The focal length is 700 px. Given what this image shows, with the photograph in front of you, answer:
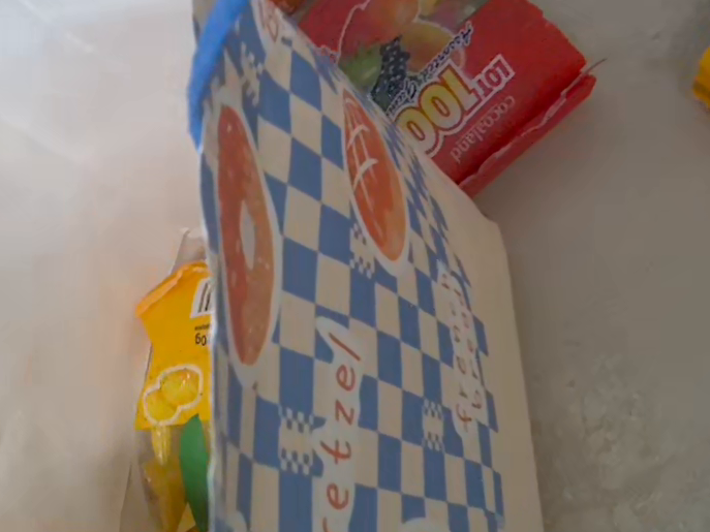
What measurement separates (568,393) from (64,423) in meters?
0.236

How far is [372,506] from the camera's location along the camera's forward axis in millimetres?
166

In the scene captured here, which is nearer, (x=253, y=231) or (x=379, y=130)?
(x=253, y=231)

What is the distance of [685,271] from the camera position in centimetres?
36.4

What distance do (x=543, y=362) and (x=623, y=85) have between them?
0.154m

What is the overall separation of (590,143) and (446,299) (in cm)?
20.1

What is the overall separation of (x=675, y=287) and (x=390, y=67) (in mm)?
176

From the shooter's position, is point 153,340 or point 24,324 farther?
point 153,340

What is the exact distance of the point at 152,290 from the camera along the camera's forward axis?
0.347 metres

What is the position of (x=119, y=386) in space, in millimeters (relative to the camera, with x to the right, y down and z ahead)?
(-117, 56, 331)

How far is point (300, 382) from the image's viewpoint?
0.467ft

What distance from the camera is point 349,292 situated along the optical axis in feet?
0.565

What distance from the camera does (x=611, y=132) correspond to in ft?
1.328

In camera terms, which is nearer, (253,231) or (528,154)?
(253,231)

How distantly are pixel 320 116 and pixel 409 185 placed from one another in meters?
0.062

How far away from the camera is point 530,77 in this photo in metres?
0.388

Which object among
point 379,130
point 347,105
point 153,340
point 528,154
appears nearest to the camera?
point 347,105

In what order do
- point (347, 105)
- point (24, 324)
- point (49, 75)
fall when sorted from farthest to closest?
point (24, 324) > point (49, 75) > point (347, 105)

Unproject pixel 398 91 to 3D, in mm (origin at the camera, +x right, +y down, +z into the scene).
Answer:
(20, -91, 397)

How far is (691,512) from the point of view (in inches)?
12.75

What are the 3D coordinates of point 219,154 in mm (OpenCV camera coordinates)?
(-25, -19, 122)

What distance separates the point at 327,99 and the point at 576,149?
26.1 centimetres

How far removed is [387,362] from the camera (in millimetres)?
187
